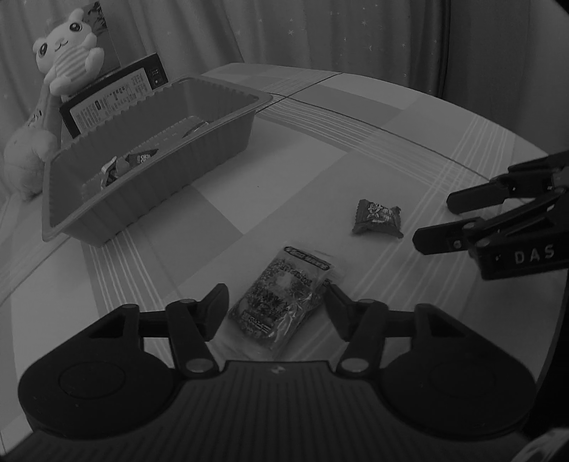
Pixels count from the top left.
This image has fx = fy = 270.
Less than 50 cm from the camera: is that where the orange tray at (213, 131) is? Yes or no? Yes
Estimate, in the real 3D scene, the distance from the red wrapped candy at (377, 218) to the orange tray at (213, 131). It's about 17.2 cm.
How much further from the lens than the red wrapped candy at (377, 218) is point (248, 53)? That's about 55.5 cm.
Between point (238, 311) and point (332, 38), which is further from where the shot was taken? Point (332, 38) lies farther out.
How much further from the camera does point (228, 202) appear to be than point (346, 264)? Approximately 6.5 cm.
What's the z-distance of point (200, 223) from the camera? Maybe 23.7 cm.
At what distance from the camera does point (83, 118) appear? Close to 33.5 cm.
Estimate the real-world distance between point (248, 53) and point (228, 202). My estimate is 73.8 cm.
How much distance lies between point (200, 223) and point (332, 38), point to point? The distance is about 96.4 cm.
